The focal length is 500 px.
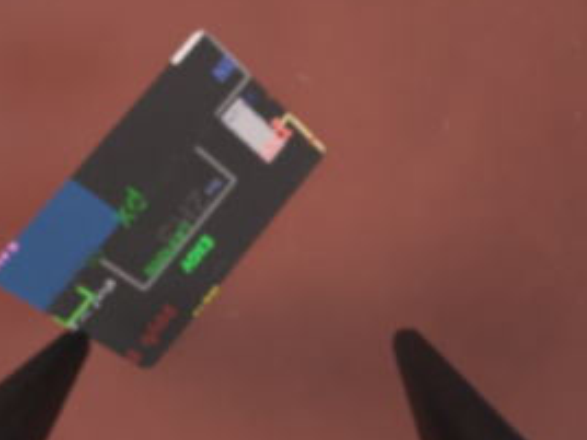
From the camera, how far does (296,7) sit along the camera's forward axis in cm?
14.0

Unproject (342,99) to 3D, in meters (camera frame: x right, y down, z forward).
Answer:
(0.016, -0.038, 0.154)

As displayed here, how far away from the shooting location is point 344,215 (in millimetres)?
166

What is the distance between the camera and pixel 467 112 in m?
0.18

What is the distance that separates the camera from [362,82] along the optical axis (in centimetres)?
15.6

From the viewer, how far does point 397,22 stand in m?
0.15

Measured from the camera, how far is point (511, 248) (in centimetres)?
20.3

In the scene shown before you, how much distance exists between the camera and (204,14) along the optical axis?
5.12 inches

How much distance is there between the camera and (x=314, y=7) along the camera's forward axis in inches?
5.61

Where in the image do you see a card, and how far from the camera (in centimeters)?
(163, 206), 13.9 centimeters

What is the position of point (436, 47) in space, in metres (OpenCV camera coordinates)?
(0.048, -0.058, 0.164)
